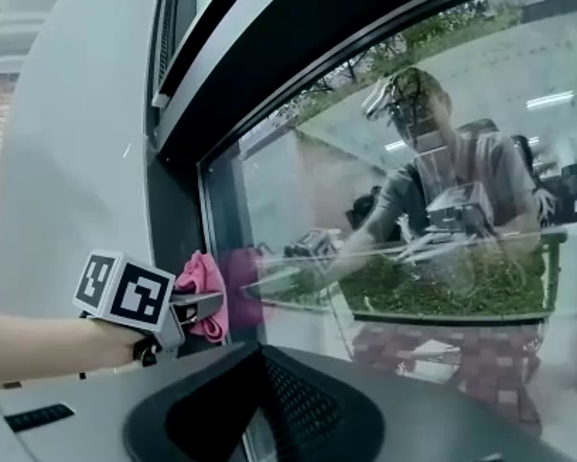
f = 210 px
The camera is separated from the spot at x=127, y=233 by 295 mm.
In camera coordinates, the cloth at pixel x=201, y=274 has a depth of 303 mm.
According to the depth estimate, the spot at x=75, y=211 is 235 mm from the camera.
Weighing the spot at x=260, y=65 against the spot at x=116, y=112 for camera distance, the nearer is the spot at x=260, y=65.
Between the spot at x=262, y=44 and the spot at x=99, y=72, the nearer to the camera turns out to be the spot at x=262, y=44.
